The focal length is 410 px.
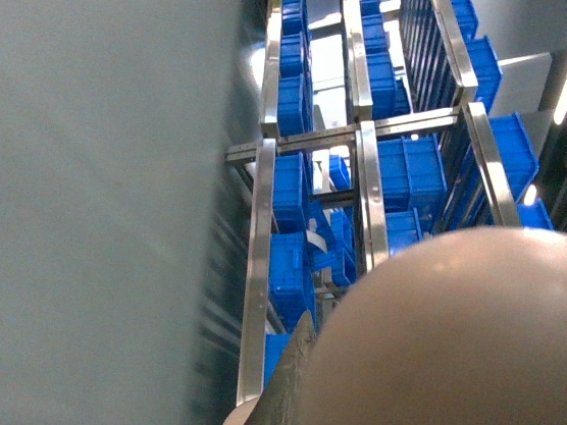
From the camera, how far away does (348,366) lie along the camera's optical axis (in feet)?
0.220

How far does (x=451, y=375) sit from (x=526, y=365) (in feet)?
0.034

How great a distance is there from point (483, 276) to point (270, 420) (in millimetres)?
47

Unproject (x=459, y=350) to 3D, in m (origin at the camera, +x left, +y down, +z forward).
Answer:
(-0.026, 0.021, 0.059)

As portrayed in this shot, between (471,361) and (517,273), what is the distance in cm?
1.7

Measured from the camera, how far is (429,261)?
0.233 ft

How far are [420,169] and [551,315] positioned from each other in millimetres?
2004

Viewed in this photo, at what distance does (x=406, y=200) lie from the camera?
193.7cm

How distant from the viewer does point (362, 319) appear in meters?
0.070

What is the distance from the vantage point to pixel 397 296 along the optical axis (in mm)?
69

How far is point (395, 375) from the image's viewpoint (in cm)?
6.2

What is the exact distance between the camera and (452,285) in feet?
0.215

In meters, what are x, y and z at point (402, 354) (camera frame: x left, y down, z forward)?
(-0.019, 0.022, 0.063)

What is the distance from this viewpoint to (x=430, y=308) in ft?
0.212

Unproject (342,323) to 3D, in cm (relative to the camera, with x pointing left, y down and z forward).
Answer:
(-1.1, 2.0, 7.4)

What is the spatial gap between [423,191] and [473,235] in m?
1.921

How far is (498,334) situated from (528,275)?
0.038 ft

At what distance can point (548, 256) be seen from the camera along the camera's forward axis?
0.065 metres
